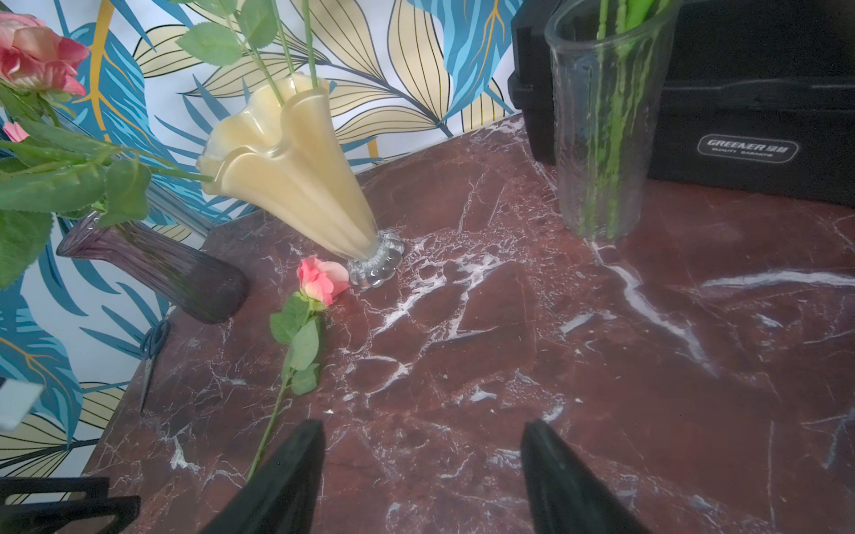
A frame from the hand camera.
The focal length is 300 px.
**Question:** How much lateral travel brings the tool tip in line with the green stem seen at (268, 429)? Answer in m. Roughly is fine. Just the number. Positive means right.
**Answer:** -0.19

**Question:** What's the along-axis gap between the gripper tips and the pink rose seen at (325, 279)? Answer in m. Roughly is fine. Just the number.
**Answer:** 0.29

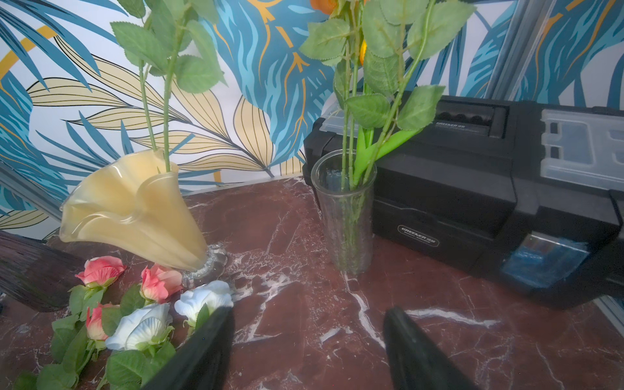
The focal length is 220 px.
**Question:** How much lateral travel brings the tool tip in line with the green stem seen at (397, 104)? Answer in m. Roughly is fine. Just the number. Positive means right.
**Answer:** 0.09

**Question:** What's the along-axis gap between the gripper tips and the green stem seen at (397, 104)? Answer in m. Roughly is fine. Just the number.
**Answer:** 0.17

